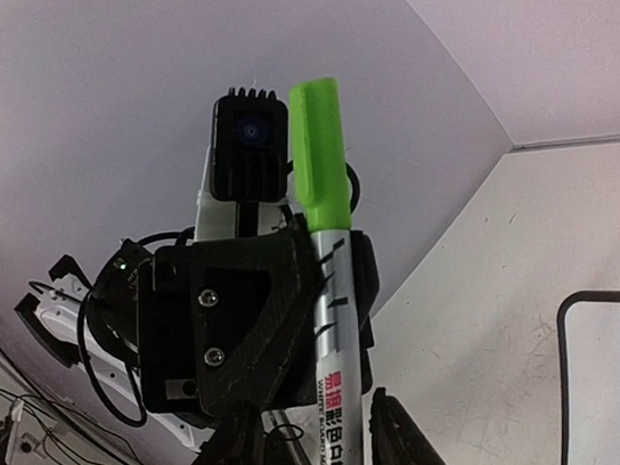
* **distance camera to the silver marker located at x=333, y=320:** 8.5 cm
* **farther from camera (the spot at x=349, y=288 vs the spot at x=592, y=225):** the spot at x=592, y=225
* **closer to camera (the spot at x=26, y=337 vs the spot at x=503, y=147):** the spot at x=26, y=337
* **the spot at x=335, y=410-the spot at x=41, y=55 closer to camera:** the spot at x=335, y=410
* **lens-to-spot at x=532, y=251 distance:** 52.1 cm
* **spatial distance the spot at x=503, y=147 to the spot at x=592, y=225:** 41.0 cm
